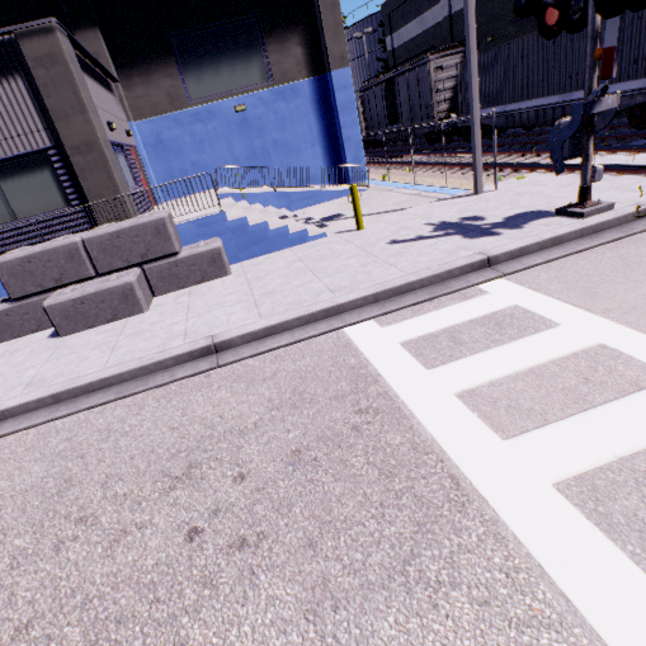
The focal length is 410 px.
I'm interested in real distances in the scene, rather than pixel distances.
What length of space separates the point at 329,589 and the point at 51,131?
12.3m

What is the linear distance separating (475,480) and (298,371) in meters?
2.82

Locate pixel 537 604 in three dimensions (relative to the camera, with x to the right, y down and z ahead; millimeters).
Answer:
(1324, 1753, 2601)

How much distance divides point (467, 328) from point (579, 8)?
633 centimetres

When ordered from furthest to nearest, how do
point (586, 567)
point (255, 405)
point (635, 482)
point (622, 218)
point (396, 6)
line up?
point (396, 6), point (622, 218), point (255, 405), point (635, 482), point (586, 567)

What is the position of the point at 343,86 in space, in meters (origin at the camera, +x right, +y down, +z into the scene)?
(0.88, -10.88, 18.90)

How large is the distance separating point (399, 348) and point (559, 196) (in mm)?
6946

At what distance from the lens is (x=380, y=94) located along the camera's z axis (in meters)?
29.7

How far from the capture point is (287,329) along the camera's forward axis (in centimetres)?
681

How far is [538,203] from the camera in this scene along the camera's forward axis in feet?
31.8

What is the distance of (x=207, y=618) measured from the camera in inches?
113

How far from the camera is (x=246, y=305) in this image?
7822mm

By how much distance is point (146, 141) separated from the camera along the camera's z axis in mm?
17875

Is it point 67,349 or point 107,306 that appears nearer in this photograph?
point 67,349

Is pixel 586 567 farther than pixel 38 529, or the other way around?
pixel 38 529

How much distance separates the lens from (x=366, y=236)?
10.5m

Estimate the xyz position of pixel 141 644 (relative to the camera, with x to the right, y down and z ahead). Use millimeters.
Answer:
(-1294, 2281, 2790)

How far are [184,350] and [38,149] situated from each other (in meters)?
8.12

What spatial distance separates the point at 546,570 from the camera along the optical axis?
9.10 feet

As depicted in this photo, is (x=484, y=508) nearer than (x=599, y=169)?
Yes

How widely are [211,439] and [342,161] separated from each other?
1860 cm

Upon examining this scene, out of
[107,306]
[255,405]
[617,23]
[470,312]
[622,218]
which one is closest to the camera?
[255,405]

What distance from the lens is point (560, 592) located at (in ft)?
8.67
